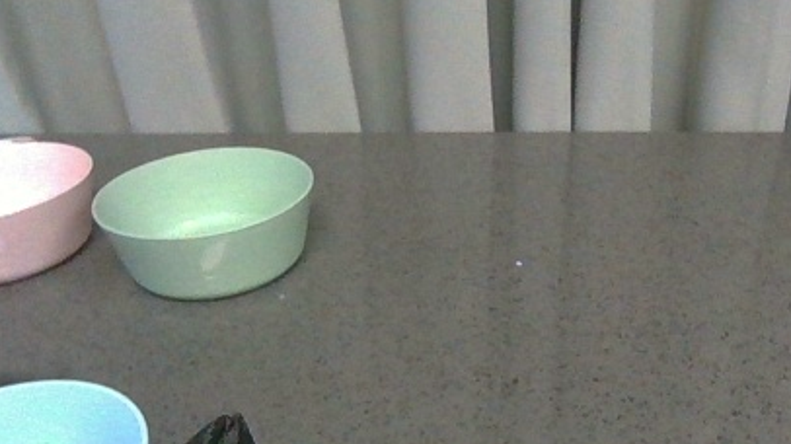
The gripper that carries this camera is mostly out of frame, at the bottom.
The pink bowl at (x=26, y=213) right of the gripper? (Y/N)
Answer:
N
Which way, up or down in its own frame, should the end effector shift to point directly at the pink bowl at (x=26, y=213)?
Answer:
down
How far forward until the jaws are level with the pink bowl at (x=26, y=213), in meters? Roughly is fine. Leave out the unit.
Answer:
0.29
